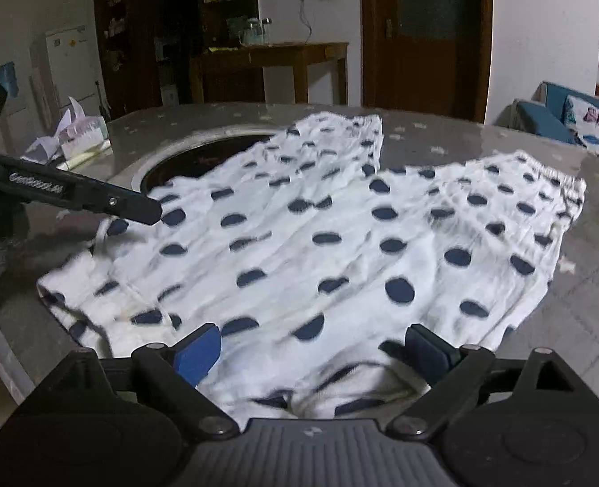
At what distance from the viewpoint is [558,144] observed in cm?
47.0

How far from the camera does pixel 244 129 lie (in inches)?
21.47

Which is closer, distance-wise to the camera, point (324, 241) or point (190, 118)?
point (324, 241)

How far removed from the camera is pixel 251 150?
0.438m

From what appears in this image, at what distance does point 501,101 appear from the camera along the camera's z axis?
1.736 m

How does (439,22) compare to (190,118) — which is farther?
(439,22)

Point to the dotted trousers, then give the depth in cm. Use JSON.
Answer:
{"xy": [339, 243], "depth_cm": 23.9}

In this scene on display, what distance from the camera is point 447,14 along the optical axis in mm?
1751

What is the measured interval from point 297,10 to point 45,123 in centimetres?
281.7

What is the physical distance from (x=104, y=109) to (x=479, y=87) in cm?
379.0

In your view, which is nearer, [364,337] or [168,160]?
[364,337]

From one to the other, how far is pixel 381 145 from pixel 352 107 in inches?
9.68

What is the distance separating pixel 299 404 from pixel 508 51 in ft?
7.569

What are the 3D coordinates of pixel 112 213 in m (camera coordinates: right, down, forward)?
(-0.124, -0.020, 0.195)

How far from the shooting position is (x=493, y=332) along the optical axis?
0.529 ft

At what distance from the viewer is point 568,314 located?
0.169 metres

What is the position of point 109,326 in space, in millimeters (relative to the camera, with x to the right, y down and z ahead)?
(-112, 48, 167)

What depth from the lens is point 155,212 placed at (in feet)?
0.717
